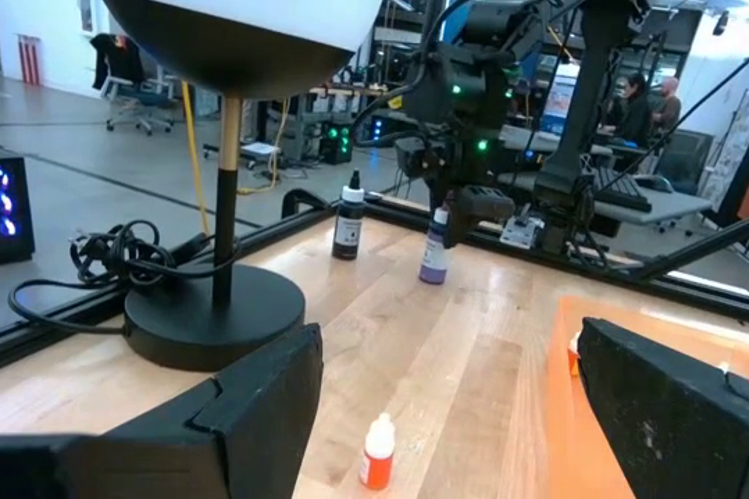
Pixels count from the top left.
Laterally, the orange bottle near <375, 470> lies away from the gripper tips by 2.9cm to the left.
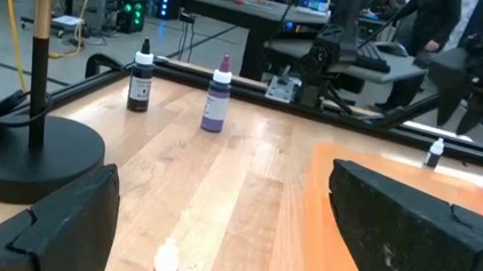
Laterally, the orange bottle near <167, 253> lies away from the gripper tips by 2.6cm to the left.
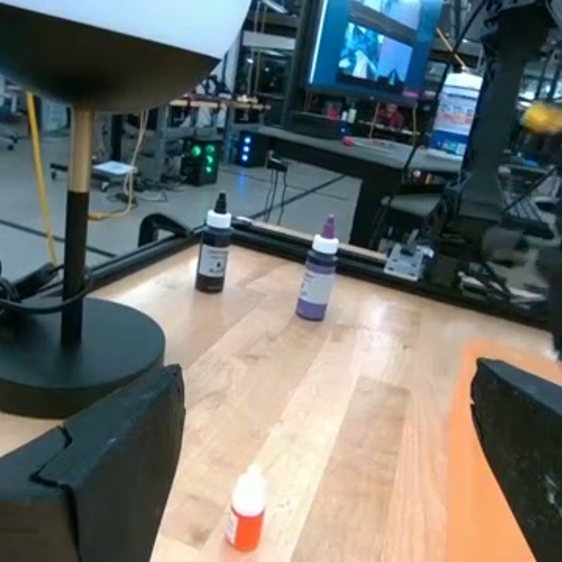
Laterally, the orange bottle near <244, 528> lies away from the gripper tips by 2.9cm to the left.
